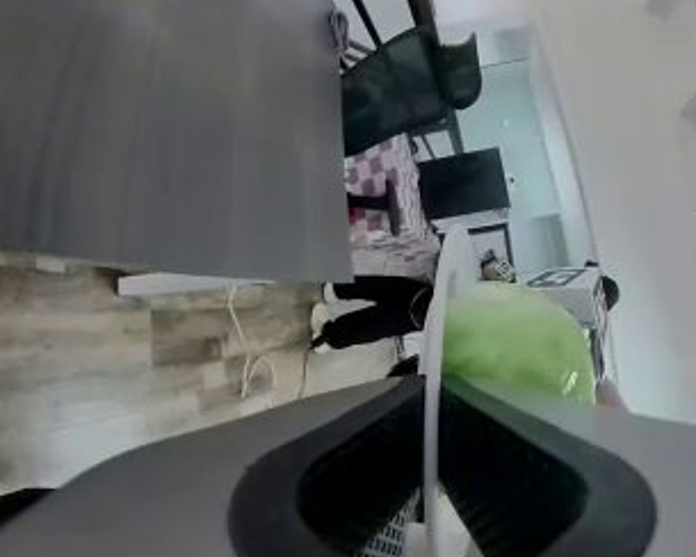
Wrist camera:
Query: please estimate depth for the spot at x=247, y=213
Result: About 481 millimeters.
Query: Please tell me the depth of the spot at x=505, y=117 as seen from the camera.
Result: About 3674 millimeters.
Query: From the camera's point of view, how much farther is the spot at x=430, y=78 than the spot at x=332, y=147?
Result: About 234 millimeters.
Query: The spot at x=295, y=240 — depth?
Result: About 602 millimeters.
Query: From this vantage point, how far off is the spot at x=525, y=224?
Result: About 3748 millimeters.
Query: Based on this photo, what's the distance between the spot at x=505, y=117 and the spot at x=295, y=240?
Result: About 4155 millimeters.
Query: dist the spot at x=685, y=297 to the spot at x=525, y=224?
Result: About 2042 millimeters.
